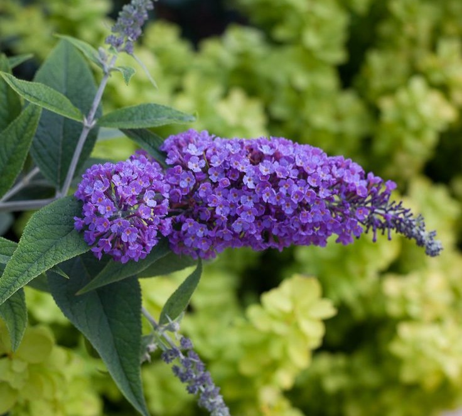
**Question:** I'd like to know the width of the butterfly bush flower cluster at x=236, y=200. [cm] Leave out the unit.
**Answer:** 4.0

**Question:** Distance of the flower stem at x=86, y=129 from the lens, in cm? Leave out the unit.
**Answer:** 40.5

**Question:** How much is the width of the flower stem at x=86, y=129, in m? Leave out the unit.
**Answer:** 0.003

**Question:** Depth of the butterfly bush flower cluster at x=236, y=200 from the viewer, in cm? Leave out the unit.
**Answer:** 37.4

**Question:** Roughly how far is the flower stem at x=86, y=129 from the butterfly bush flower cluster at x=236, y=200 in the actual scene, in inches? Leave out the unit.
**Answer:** 2.9

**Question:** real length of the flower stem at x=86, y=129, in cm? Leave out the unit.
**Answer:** 6.2

